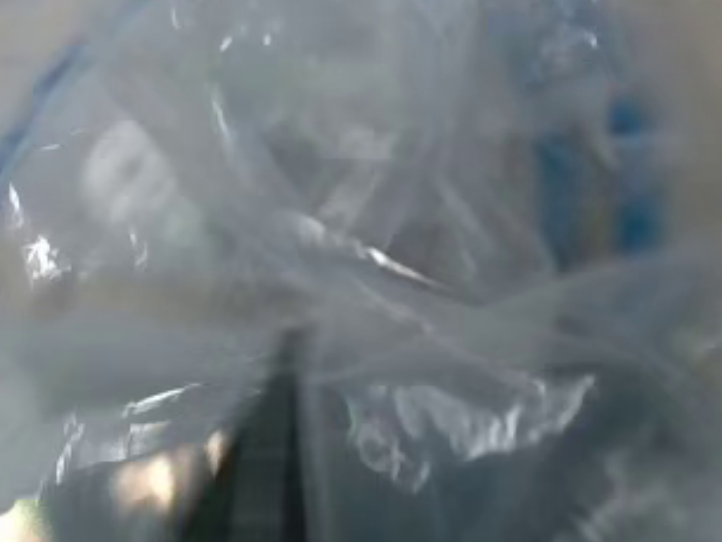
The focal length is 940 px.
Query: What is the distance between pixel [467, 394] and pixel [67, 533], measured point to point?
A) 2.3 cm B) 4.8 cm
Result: B
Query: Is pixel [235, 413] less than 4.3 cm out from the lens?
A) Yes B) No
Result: B
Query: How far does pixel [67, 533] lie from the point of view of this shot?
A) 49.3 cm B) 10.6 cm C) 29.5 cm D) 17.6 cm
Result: B
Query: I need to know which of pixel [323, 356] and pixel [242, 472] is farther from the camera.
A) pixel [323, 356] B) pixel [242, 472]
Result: A
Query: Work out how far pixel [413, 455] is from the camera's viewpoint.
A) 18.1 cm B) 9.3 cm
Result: B
